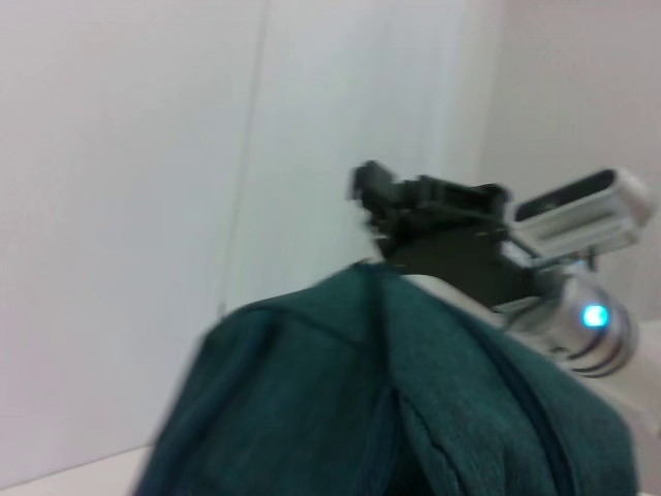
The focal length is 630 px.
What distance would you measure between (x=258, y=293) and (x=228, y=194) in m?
0.146

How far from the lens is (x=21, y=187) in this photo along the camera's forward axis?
45.6 cm

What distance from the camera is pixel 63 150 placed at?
482mm

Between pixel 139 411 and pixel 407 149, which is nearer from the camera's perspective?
pixel 139 411

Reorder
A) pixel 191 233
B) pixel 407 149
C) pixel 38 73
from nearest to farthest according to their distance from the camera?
pixel 38 73, pixel 191 233, pixel 407 149

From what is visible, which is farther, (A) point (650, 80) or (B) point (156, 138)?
(A) point (650, 80)

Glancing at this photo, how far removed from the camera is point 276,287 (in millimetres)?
796

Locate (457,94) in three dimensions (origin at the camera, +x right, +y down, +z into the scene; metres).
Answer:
(0.273, -0.322, 1.298)

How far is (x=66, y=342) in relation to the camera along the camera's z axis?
0.518 meters

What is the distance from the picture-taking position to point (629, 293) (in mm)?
1377

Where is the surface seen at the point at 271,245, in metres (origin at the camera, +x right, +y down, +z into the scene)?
(-0.065, -0.007, 0.767)

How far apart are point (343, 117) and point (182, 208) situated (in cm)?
34.2

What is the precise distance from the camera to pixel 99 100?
503mm

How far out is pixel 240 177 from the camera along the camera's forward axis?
0.684 m

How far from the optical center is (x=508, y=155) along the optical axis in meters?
1.472

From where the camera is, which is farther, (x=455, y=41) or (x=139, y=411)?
(x=455, y=41)

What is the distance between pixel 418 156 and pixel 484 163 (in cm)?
38.6

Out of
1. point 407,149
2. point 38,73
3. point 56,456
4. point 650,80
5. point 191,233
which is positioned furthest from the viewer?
point 650,80

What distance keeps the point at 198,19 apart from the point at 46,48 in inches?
6.68

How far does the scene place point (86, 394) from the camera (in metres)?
0.547

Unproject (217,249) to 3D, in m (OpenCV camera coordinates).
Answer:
(-0.114, -0.002, 0.672)

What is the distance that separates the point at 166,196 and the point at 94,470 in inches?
9.90

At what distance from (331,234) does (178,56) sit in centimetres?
39.1
